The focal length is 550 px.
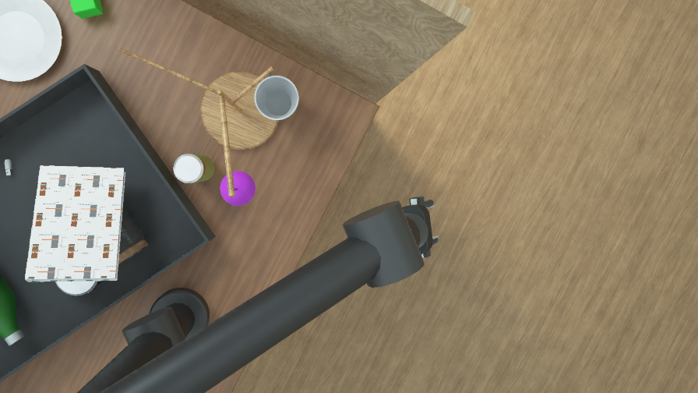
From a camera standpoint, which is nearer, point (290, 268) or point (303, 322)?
point (303, 322)

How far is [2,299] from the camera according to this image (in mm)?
1027

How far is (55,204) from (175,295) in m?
0.28

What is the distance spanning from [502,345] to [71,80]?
148.9cm

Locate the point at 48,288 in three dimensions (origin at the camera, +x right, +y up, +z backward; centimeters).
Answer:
(-60.2, -18.3, -109.7)

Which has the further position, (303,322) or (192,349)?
(303,322)

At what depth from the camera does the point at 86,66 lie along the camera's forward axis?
1.01m

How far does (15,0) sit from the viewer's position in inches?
41.44

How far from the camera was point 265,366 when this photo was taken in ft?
5.79

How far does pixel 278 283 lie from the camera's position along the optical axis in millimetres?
704

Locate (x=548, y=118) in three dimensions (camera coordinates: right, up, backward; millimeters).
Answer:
(654, 255, -1797)

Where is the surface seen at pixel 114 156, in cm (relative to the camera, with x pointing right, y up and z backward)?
(-46.9, 8.0, -109.3)

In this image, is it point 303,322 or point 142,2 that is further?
point 142,2

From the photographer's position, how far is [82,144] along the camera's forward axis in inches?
42.77

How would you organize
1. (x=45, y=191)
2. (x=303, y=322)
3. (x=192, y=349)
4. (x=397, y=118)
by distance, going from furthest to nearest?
(x=397, y=118)
(x=45, y=191)
(x=303, y=322)
(x=192, y=349)

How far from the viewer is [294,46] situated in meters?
1.24

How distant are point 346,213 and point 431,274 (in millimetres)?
347

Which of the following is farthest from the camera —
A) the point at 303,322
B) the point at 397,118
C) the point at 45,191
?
the point at 397,118

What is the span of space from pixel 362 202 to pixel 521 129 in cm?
57.4

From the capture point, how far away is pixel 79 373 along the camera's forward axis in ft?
3.65

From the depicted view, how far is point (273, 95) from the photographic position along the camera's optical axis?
3.558ft

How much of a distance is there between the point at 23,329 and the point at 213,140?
0.54 m

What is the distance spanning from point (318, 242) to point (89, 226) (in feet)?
2.83
